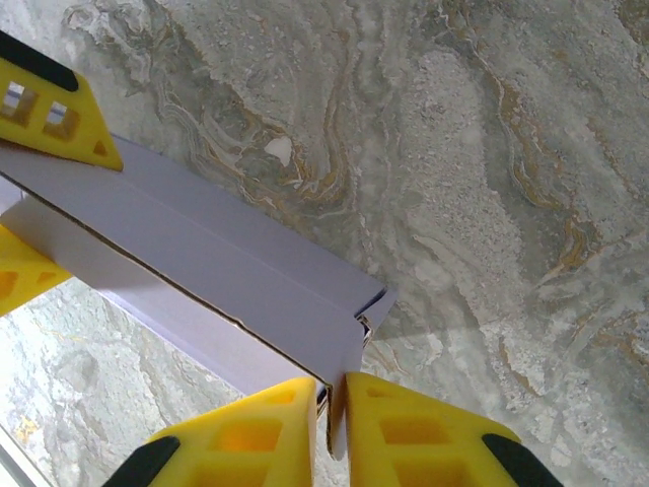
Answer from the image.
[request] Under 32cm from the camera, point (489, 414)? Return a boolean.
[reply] true
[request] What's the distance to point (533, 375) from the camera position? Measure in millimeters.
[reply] 234mm
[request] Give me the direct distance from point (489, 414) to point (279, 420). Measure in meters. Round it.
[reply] 0.21m
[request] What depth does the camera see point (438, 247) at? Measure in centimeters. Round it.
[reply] 25cm
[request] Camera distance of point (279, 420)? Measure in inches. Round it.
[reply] 3in
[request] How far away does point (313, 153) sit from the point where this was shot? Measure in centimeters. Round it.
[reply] 27cm
